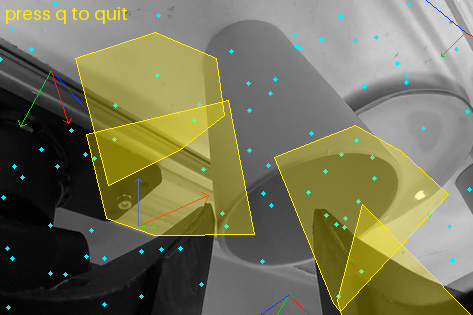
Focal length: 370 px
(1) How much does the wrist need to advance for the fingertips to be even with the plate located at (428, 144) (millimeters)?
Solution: 167 mm.
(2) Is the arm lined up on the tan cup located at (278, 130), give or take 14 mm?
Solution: Nope.
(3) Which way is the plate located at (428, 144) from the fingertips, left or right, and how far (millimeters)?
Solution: Right: 152 mm.
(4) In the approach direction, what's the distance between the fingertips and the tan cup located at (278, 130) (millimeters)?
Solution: 23 mm.
